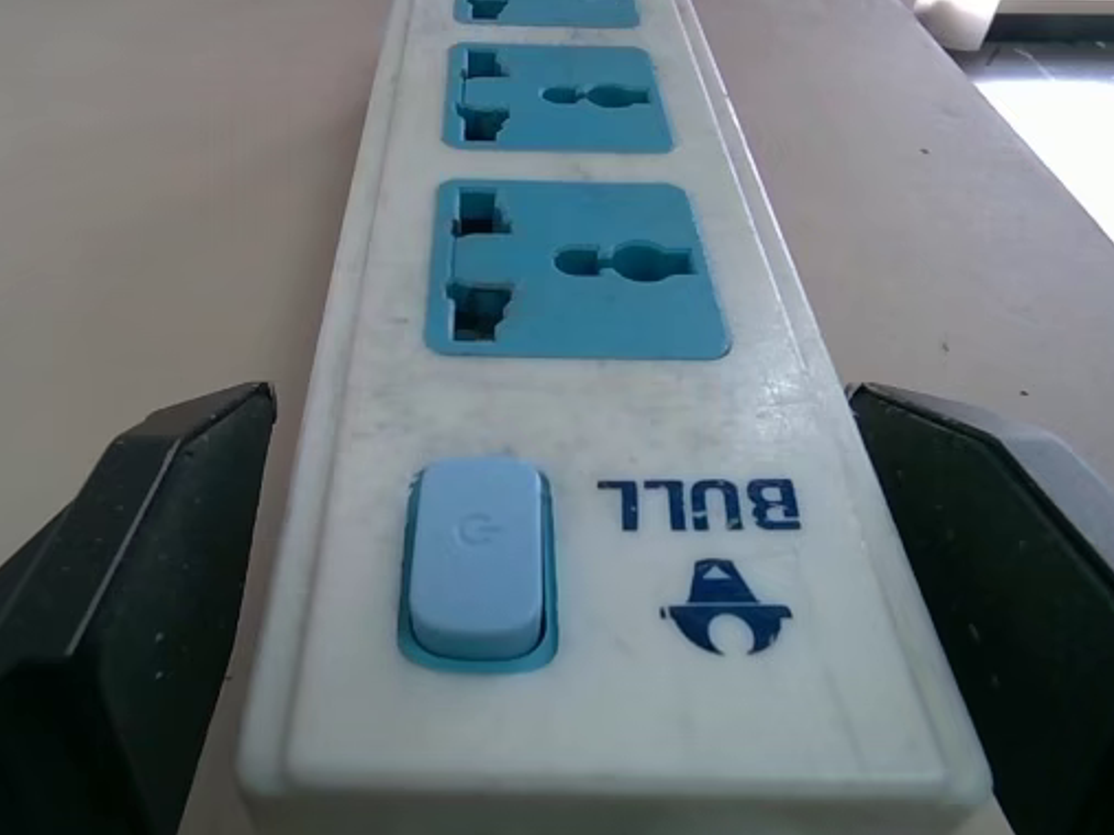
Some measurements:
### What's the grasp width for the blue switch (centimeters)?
1.2 cm

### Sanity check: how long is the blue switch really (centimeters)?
1.9 cm

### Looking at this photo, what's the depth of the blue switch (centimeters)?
7.1 cm

